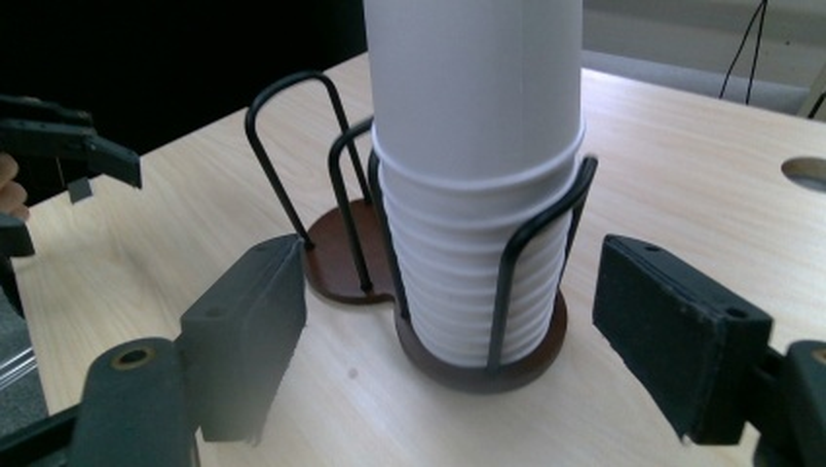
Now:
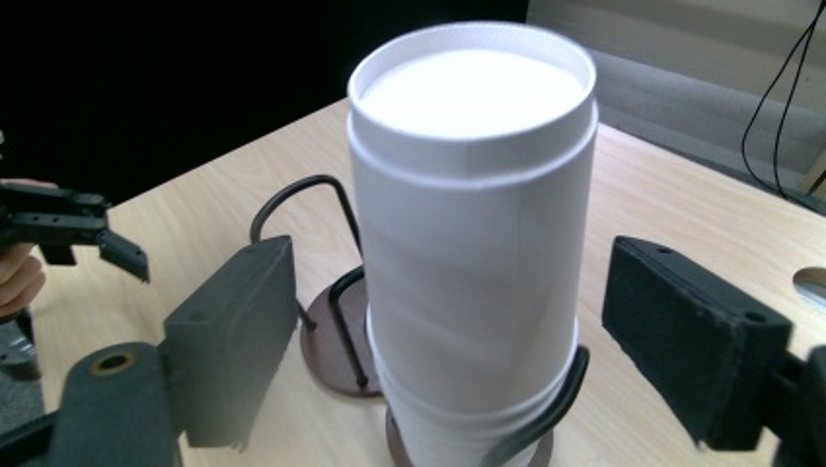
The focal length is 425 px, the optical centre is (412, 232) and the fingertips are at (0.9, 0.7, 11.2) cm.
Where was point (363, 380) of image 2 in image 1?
[368, 284]
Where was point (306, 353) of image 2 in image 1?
[307, 269]
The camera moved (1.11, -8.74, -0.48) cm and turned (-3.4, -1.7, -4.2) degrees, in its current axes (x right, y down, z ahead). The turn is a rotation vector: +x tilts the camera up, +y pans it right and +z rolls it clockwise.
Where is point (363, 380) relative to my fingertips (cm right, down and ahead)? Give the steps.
Match in image 1: (368, 284)
Lens distortion: small
Corrected for the turn = (368, 284) rotated by (3.4, 1.7, 4.2) degrees = (378, 256)
Parallax in y = 256 - 380 = -124 px
Pixels from centre = 256 - 232 = 24 px
Depth = (focal length * move down - pixels from centre * move ahead) / parallax = (425 * (-8.74) - 24 * (-0.48)) / (-124) = (-3714.5 - (-11.52)) / (-124) = -3702.98 / (-124) = 29.9 cm
Right of the camera = (x - centre x) * depth / focal length = (363 - 412) * 29.9 / 425 = -3.4 cm
Down from the camera = (y - centre y) * depth / focal length = (380 - 232) * 29.9 / 425 = 10.4 cm
From the fingertips = (right, down, depth) - fingertips = (-3.4, 10.4, 29.9) - (0.9, 0.7, 11.2) = (-4.3, 9.7, 18.7) cm
Would the fingertips close on that exact spot? no
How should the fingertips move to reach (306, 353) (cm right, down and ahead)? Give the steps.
Match in image 1: (307, 269)
Lens distortion: small
Corrected for the turn = (307, 269) rotated by (3.4, 1.7, 4.2) degrees = (319, 236)
Parallax in y = 236 - 353 = -117 px
Pixels from centre = 236 - 232 = 4 px
Depth = (focal length * move down - pixels from centre * move ahead) / parallax = (425 * (-8.74) - 4 * (-0.48)) / (-117) = (-3714.5 - (-1.92)) / (-117) = -3712.58 / (-117) = 31.7 cm
Right of the camera = (x - centre x) * depth / focal length = (306 - 412) * 31.7 / 425 = -7.9 cm
Down from the camera = (y - centre y) * depth / focal length = (353 - 232) * 31.7 / 425 = 9.0 cm
From the fingertips = (right, down, depth) - fingertips = (-7.9, 9.0, 31.7) - (0.9, 0.7, 11.2) = (-8.8, 8.3, 20.5) cm
Would the fingertips close on that exact spot? no
